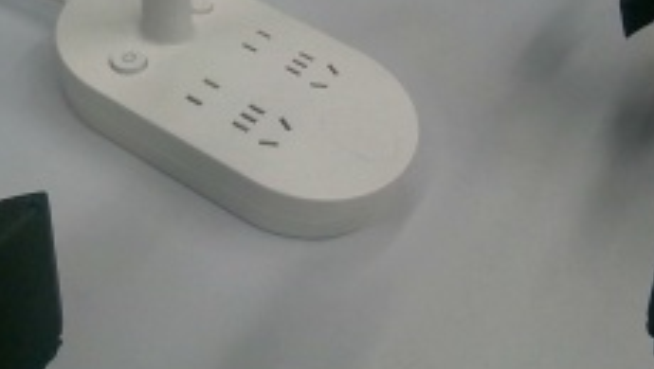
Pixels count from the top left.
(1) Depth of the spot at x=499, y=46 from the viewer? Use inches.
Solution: 14.8 inches
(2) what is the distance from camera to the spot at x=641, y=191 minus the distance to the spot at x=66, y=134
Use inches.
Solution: 2.0 inches
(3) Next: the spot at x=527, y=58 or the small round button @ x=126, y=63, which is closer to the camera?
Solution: The small round button @ x=126, y=63
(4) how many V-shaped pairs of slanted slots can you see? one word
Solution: Two
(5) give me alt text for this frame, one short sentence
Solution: A white power strip with a round button and a post sits on a pale surface, with dark gripper parts at the edges.
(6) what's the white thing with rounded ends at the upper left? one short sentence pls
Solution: It's a white power strip with sockets on top.
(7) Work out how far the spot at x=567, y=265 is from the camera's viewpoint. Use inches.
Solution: 11.4 inches
